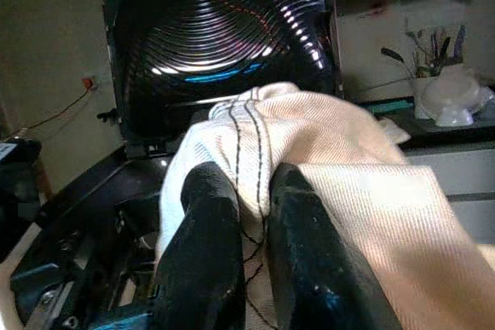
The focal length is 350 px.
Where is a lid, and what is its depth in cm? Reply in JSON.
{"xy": [202, 30], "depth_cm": 63.2}
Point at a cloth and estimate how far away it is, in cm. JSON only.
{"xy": [388, 205], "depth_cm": 9.0}
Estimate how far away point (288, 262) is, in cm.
6.4
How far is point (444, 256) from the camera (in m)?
0.086
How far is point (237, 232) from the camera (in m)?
0.067
